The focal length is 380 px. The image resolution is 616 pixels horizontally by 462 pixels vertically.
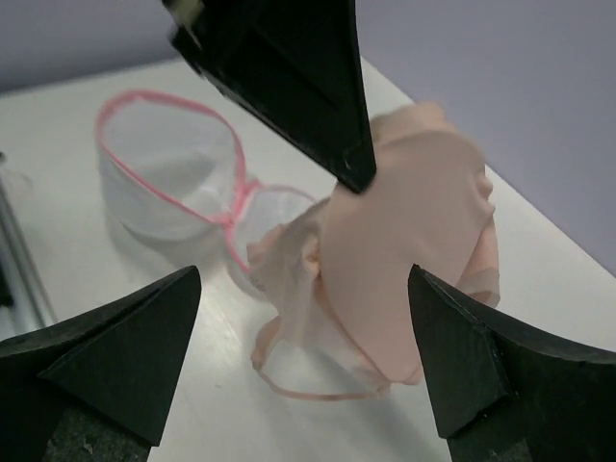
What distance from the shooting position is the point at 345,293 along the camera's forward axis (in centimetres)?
18.4

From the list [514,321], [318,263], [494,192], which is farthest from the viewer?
[494,192]

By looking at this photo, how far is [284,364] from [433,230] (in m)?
0.29

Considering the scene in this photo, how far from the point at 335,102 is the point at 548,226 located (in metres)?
0.61

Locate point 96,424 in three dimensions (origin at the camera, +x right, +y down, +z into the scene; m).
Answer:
(-0.048, 0.043, 0.081)

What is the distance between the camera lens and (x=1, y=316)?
396 millimetres

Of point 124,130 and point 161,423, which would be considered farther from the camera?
point 124,130

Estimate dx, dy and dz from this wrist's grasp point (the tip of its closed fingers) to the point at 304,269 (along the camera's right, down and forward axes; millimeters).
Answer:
(0, 1, 28)

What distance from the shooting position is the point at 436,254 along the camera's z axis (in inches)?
8.15

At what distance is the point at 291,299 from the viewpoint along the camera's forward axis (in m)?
0.20

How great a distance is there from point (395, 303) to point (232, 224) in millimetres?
310

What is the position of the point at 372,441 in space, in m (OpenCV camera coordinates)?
(0.060, 0.223, 0.395)

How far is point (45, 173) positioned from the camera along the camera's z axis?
20.25 inches

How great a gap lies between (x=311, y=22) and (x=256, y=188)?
395mm

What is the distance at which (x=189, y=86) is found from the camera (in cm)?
67.8

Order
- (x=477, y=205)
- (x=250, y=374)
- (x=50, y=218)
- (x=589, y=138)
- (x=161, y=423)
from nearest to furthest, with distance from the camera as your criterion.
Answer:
(x=161, y=423)
(x=477, y=205)
(x=250, y=374)
(x=50, y=218)
(x=589, y=138)

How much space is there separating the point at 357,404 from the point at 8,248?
0.44 meters

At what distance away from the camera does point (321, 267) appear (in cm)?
17.6

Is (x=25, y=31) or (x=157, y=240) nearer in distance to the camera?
(x=157, y=240)

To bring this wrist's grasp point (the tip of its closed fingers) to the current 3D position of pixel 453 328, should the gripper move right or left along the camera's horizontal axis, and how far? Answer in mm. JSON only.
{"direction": "right", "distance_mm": 42}

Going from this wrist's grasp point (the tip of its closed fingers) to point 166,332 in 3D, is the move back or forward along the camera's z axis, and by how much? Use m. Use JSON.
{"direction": "back", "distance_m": 0.033}

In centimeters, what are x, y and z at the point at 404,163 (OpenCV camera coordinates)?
(4.4, -3.3, 18.7)

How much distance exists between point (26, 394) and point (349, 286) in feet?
0.45

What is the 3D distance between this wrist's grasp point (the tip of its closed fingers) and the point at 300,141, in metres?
0.06

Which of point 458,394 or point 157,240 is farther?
point 157,240

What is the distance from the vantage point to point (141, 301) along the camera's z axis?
0.343 ft

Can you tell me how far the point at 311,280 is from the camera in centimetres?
17.6
